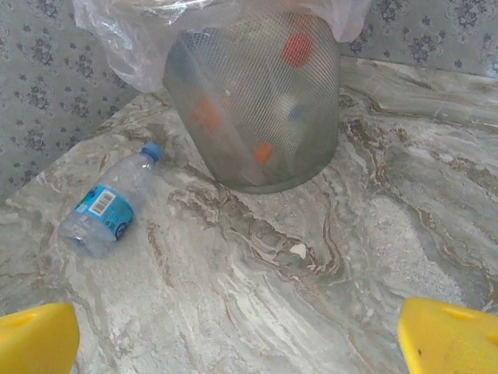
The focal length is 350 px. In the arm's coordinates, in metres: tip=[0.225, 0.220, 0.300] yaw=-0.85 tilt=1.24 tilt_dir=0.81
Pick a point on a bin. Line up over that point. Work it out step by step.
Bin: at (251, 105)
Going straight down, the gripper lands: below the picture
Error right in the picture ≈ -0.011 m
Error up in the picture ≈ 0.286 m
Picture right, in the arm's axes = (cos(yaw), sin(yaw)) = (cos(-0.85), sin(-0.85)) = (0.660, -0.751)
Picture up, in the arm's axes = (-sin(yaw), cos(yaw)) = (0.751, 0.660)
Move = error right * picture right + error up * picture up = -0.011 * (0.660, -0.751) + 0.286 * (0.751, 0.660) = (0.208, 0.197) m
Target = tip + move = (0.225, 0.220) + (0.208, 0.197) = (0.433, 0.417) m
Length of the move = sqrt(0.208^2 + 0.197^2) = 0.286 m
Lined up before the move (within 0.02 m)? 0.286 >= 0.02, so no
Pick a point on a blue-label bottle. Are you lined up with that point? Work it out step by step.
Blue-label bottle: at (108, 208)
Going straight down, the gripper lands: below the picture
Error right in the picture ≈ -0.233 m
Error up in the picture ≈ 0.275 m
Picture right, in the arm's axes = (cos(yaw), sin(yaw)) = (cos(-0.85), sin(-0.85)) = (0.660, -0.751)
Picture up, in the arm's axes = (-sin(yaw), cos(yaw)) = (0.751, 0.660)
Move = error right * picture right + error up * picture up = -0.233 * (0.660, -0.751) + 0.275 * (0.751, 0.660) = (0.053, 0.356) m
Target = tip + move = (0.225, 0.220) + (0.053, 0.356) = (0.278, 0.576) m
Length of the move = sqrt(0.053^2 + 0.356^2) = 0.360 m
Lined up (within 0.02 m)? 0.360 >= 0.02, so no
